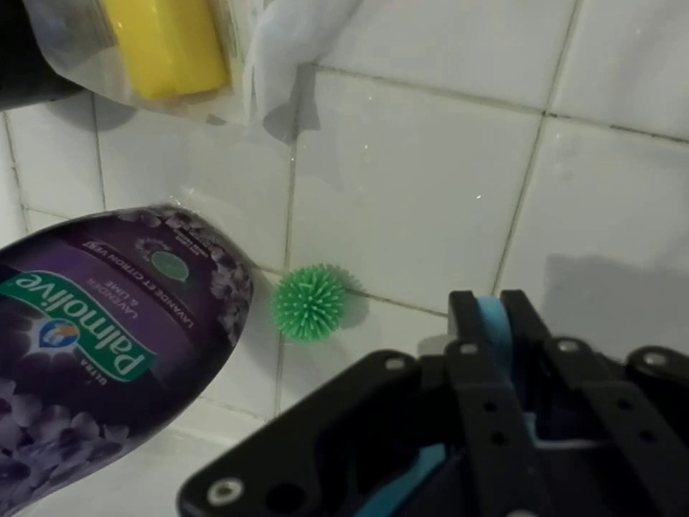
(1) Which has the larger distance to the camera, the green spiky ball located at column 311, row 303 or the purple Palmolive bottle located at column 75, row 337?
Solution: the green spiky ball
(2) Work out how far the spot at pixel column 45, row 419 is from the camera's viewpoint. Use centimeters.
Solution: approximately 18.8 centimeters
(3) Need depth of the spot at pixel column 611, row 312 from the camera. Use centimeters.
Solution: approximately 24.5 centimeters
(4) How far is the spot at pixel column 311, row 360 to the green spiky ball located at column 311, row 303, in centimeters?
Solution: approximately 6.8 centimeters
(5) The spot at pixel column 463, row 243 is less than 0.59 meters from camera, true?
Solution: yes
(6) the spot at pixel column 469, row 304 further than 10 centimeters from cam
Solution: yes
